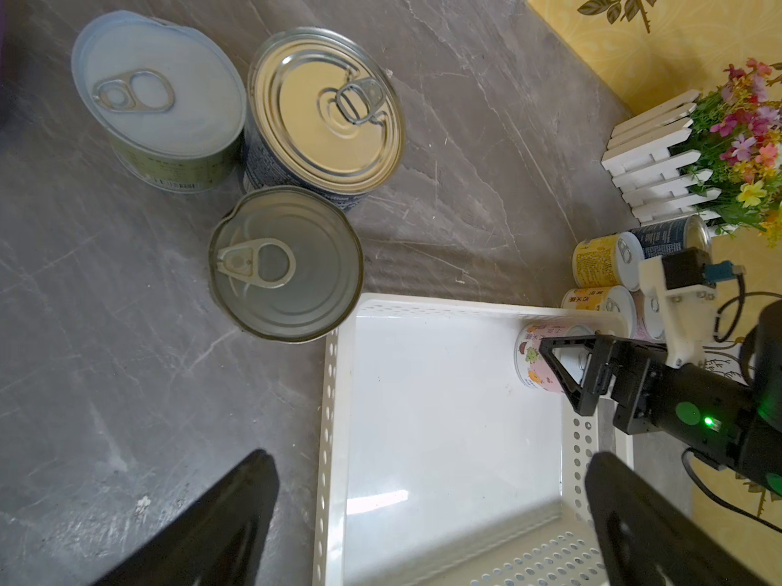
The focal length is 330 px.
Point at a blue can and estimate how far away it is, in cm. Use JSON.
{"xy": [325, 112], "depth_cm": 18.0}
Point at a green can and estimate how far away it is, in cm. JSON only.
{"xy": [157, 96], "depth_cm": 17.7}
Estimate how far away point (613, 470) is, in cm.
8.3
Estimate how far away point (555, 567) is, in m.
0.348
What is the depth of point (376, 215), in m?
0.310
